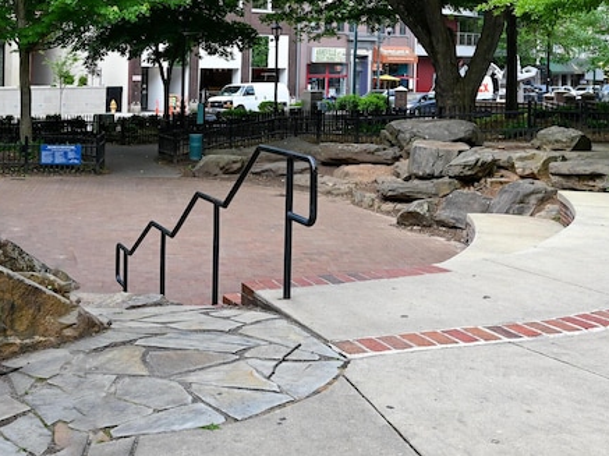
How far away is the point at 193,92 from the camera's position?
204 ft

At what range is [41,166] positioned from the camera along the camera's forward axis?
23325 mm

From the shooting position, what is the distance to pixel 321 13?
113ft

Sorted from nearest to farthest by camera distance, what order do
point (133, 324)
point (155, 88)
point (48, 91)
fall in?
point (133, 324), point (48, 91), point (155, 88)

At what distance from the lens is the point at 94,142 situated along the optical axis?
78.3 ft

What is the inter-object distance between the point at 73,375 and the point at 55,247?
875cm

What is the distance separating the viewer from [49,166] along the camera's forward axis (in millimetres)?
23452

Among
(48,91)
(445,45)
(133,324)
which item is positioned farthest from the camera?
(48,91)

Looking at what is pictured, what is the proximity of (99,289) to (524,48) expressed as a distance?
66.9 meters

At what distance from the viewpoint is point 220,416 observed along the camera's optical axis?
427 centimetres

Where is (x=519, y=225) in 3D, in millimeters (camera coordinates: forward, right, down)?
(12766, 2923, -37)

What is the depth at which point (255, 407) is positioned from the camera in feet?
14.4

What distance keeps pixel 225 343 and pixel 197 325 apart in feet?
1.90

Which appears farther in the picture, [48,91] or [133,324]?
[48,91]

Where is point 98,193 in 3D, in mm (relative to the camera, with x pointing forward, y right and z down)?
(19564, -4331, -731)

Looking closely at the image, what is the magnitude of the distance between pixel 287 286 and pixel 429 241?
844 cm

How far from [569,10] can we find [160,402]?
14.8m

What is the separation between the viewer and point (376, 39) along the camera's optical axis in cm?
7373

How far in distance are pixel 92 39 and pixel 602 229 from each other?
81.6 feet

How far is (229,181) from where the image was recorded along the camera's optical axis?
72.1 ft

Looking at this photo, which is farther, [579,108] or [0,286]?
[579,108]

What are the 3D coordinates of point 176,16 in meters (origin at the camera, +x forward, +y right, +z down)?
(29.70, -4.08, -6.73)

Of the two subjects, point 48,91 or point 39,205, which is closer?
point 39,205
